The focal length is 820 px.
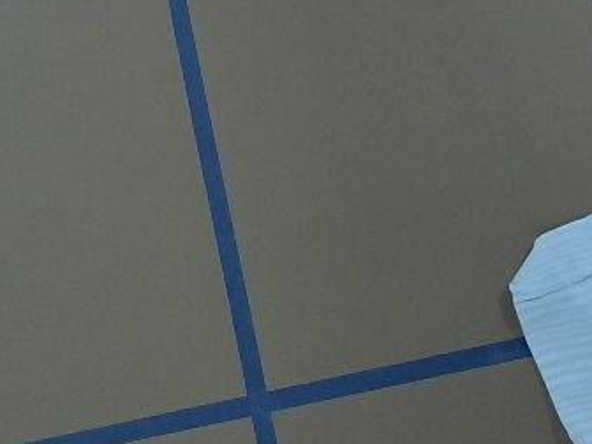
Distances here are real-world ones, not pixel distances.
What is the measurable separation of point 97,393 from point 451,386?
0.579 ft

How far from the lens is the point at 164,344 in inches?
16.57

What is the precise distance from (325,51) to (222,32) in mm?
57

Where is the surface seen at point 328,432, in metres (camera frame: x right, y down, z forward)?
(0.016, 0.102, 0.408)

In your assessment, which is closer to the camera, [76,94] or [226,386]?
[226,386]

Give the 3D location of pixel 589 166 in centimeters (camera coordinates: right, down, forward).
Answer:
(14.6, -2.8, 41.1)

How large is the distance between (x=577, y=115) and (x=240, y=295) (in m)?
0.193

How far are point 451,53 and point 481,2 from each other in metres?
0.032

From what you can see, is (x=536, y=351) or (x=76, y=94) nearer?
(x=536, y=351)

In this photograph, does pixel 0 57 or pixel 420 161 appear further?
pixel 0 57

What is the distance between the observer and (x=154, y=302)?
0.424 metres

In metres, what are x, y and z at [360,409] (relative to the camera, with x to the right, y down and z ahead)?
(0.031, 0.091, 0.408)

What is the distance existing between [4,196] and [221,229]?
0.120 metres

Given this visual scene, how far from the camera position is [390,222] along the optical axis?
0.417 m

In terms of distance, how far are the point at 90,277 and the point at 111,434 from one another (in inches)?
3.12

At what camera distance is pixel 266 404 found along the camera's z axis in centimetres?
41.3

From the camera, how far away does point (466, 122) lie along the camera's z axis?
41.9 cm

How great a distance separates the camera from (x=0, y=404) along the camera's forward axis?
42.6 cm

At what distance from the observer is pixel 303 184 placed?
0.424 m

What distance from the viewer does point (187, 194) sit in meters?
0.429

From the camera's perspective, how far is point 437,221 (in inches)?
16.33
